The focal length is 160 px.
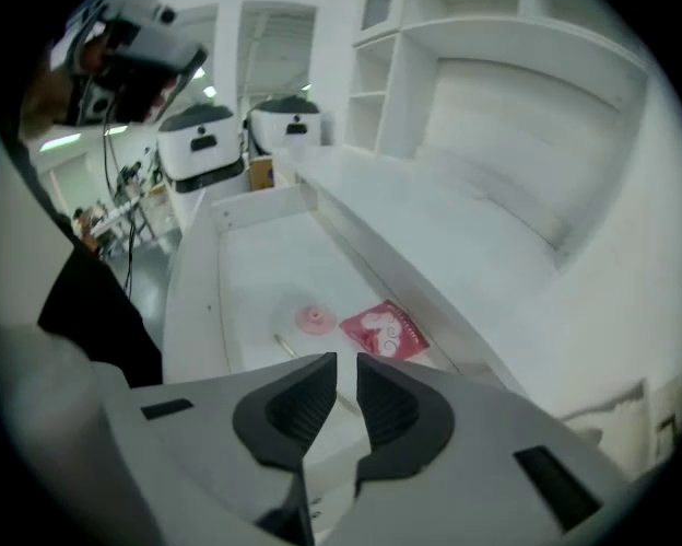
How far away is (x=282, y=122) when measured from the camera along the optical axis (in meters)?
0.88

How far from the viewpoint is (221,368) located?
0.541 ft

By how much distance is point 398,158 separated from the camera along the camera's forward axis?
1.979ft

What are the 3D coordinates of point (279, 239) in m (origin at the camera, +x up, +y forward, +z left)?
(0.080, 0.375, 0.147)

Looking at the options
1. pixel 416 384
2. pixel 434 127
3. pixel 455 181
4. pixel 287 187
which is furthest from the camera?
pixel 434 127

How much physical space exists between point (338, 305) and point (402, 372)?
197 mm

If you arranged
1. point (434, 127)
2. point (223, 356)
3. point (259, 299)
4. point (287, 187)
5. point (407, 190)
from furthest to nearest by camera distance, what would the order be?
point (434, 127) → point (287, 187) → point (407, 190) → point (259, 299) → point (223, 356)

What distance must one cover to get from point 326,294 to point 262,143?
1.32m

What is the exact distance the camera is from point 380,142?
0.54 metres

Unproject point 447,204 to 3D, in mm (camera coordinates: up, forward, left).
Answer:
(143, 290, -220)

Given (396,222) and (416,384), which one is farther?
(396,222)

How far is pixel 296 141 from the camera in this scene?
1039mm

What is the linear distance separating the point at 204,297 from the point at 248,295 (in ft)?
0.25

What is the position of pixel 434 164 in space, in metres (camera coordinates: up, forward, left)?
(0.467, 0.574, -0.401)

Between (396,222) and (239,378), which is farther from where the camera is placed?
(396,222)

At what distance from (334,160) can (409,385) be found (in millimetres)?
555

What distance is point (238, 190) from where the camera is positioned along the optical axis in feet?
3.35

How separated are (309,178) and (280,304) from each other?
26.1cm

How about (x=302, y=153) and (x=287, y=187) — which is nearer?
(x=287, y=187)

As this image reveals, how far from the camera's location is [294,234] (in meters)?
0.39

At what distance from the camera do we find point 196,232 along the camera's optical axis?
0.22m

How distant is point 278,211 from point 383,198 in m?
0.30

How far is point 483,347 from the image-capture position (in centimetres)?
10.5
